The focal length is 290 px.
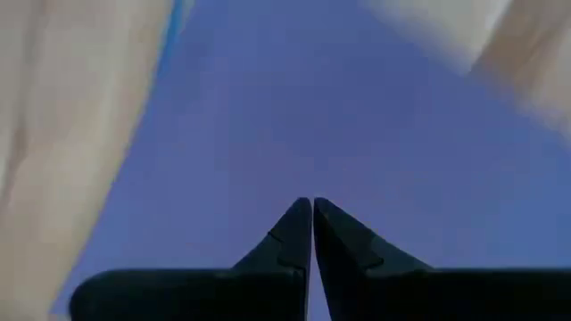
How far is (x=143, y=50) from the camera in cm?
14.4

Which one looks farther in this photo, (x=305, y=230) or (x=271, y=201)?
(x=271, y=201)

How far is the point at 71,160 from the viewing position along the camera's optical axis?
0.17 metres

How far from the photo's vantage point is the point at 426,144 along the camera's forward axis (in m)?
0.15

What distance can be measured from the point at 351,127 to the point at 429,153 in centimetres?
4.5

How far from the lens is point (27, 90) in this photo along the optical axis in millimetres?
155

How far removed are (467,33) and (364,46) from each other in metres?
0.05

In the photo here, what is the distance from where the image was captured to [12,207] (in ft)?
0.61

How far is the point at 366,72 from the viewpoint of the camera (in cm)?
14.3

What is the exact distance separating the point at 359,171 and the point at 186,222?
0.334ft

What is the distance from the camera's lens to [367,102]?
0.15m

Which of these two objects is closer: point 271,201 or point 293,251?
point 293,251

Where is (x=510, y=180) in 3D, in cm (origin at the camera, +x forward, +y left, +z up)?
(15.6, -12.1, -1.0)

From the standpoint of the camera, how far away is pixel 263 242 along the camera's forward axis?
0.223 feet

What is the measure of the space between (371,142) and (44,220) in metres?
0.21

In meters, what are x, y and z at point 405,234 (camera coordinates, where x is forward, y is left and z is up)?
(0.167, -0.068, -0.041)

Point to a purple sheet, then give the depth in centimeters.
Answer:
(358, 116), 14.9 centimeters
